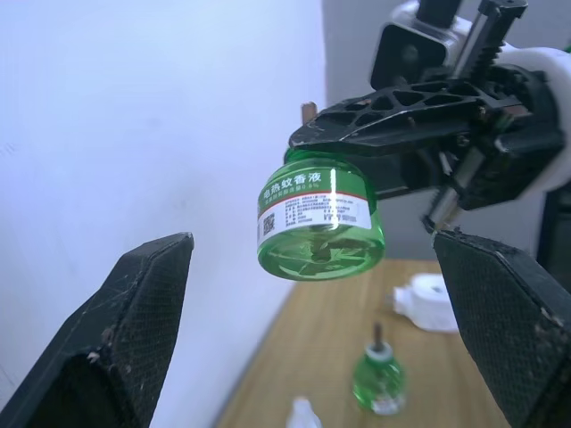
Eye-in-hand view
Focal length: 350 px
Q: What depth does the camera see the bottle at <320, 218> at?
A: About 0.099 m.
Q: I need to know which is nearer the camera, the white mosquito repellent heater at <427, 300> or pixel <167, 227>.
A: Looks like pixel <167, 227>.
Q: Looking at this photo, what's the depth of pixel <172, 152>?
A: Looks like 0.254 m.
